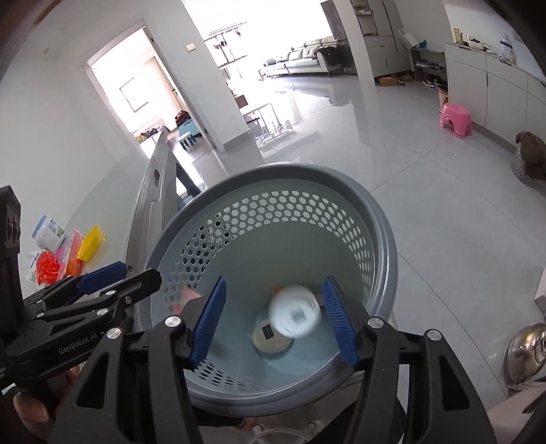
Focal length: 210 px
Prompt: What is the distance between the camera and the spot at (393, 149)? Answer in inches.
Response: Roughly 51.2 inches.

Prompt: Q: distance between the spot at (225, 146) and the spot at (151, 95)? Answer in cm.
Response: Around 426.4 centimetres, point to point.

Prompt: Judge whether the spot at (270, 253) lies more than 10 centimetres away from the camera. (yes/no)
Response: Yes

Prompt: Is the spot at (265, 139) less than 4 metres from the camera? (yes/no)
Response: Yes

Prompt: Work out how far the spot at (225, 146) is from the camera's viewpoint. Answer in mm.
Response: That's 2281 millimetres.

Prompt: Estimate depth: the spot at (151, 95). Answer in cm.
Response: It's 406.2 centimetres away.

